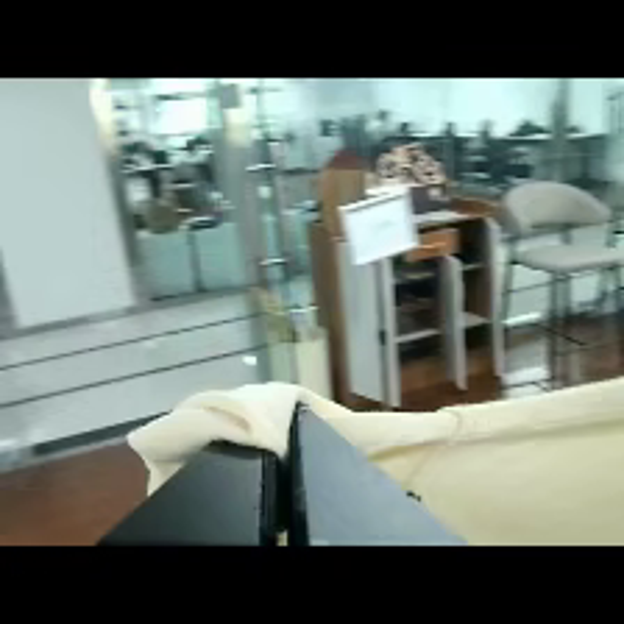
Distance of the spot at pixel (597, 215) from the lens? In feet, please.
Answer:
10.0
